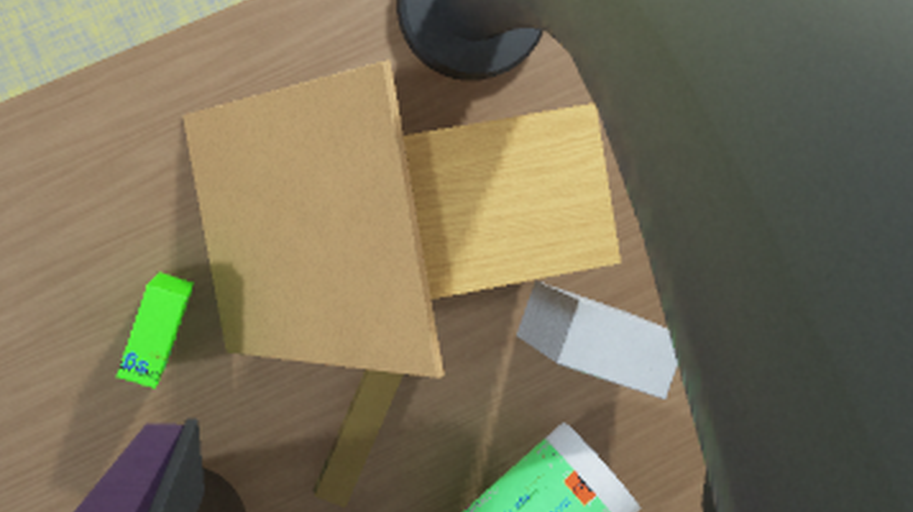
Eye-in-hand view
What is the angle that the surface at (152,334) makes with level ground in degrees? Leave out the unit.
0
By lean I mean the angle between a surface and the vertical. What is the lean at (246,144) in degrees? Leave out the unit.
29
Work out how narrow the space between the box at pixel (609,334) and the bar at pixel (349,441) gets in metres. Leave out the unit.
0.074
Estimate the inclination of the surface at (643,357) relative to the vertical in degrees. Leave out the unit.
90
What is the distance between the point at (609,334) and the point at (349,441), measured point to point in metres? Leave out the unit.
0.173
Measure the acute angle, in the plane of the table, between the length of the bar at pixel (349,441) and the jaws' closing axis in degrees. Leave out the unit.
67
